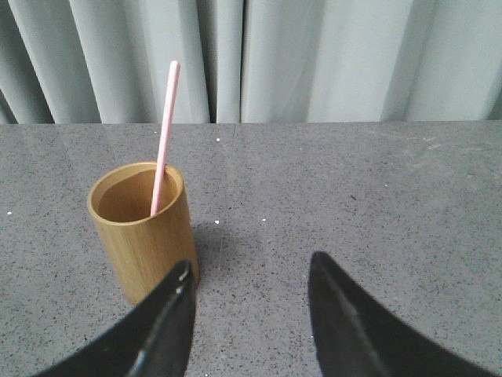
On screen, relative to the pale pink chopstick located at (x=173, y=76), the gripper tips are lower.
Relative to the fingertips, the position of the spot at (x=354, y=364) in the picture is lower.
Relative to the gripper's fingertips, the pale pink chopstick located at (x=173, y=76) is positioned 71 mm to the left, 36 mm up and 254 mm forward.
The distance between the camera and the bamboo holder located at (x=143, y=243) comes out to 311 mm.
